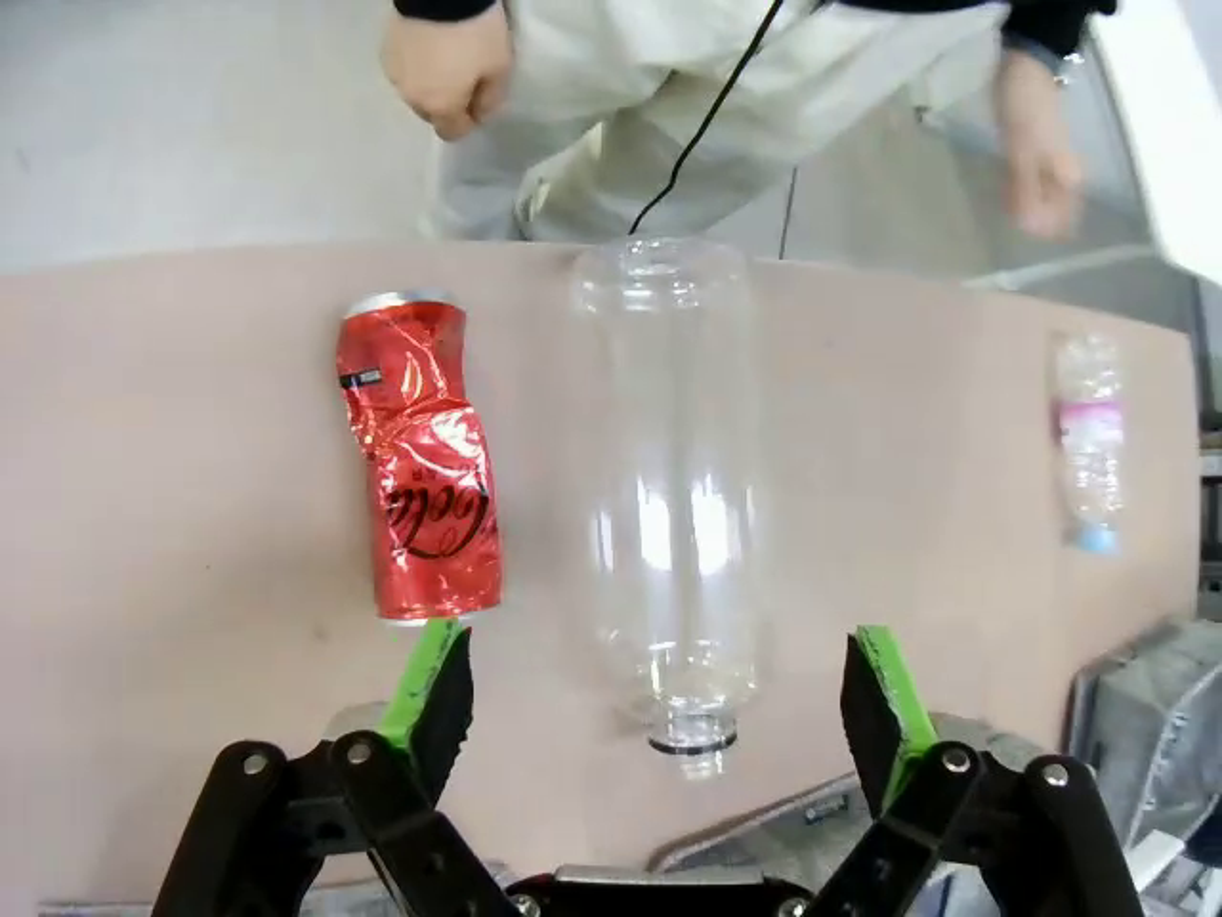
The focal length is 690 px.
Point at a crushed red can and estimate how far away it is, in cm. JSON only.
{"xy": [417, 428], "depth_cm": 25.2}
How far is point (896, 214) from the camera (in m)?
1.55
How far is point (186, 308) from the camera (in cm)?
25.6
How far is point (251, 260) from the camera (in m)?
0.27
